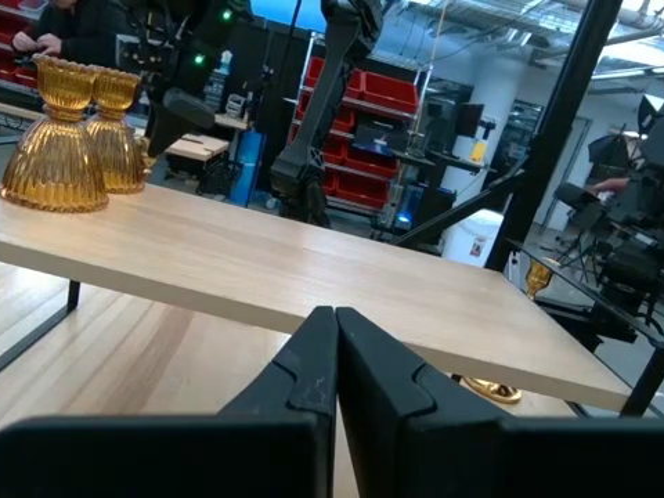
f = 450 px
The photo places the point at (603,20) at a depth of 664 millimeters.
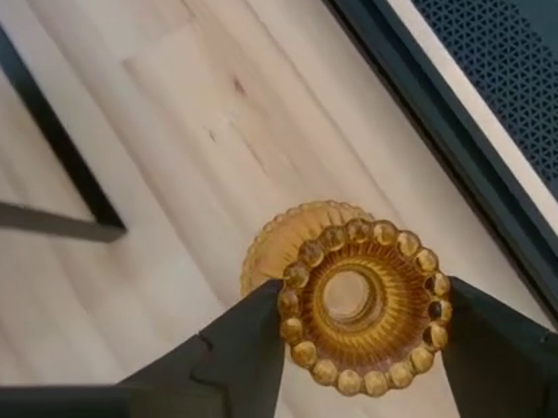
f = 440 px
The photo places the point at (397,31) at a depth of 216 millimeters.
